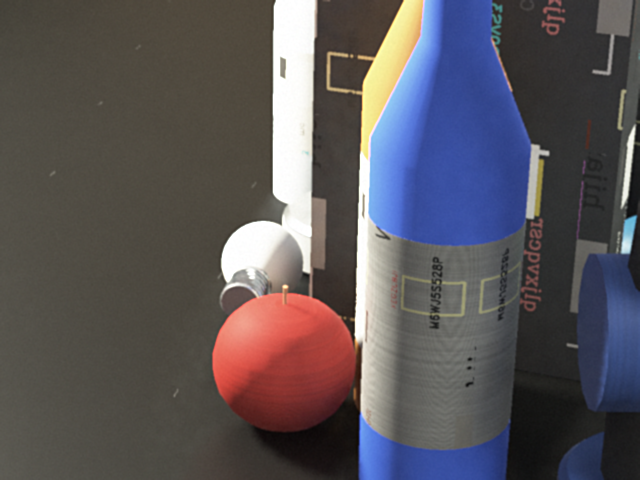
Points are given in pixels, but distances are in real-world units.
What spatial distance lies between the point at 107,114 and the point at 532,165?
0.518 meters

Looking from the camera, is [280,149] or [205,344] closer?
[205,344]

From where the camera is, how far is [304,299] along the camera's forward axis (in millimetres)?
856

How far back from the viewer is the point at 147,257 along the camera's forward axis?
1.059 m

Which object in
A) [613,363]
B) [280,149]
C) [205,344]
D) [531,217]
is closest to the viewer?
[613,363]

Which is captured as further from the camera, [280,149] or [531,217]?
[280,149]

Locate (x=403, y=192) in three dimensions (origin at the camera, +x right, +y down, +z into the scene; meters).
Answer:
(0.038, -0.022, 0.728)

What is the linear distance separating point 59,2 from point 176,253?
595 mm

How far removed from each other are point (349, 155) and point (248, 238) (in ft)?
0.334

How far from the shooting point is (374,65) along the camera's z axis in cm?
81.3

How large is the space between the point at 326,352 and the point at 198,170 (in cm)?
39.2

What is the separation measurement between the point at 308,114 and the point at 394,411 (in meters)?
0.376

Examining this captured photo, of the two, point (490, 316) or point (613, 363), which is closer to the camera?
point (613, 363)

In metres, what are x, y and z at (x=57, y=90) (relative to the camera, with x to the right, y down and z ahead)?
(-0.222, -0.127, 1.351)

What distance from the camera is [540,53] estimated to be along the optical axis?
0.848 m

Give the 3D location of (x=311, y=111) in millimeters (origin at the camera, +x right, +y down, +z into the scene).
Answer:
(-6, -89, 1107)

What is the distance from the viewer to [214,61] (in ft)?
4.681

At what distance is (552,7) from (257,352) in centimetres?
23.8

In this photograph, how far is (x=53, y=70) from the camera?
1.397 meters

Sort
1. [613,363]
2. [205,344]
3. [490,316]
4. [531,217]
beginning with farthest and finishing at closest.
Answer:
[205,344] > [531,217] > [490,316] > [613,363]

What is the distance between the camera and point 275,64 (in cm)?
111.6

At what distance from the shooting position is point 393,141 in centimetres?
72.8

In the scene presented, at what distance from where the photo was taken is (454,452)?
2.556 feet
